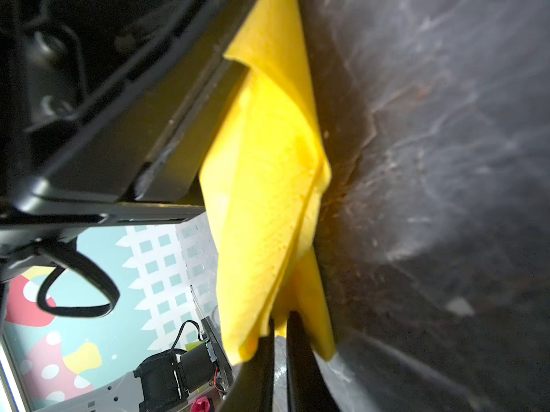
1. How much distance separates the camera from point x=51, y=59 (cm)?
6.4
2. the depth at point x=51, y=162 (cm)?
5.6
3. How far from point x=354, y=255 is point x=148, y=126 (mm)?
66
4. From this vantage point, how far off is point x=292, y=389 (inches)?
2.5
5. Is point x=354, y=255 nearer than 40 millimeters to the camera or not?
no
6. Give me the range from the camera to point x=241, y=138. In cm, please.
7.0
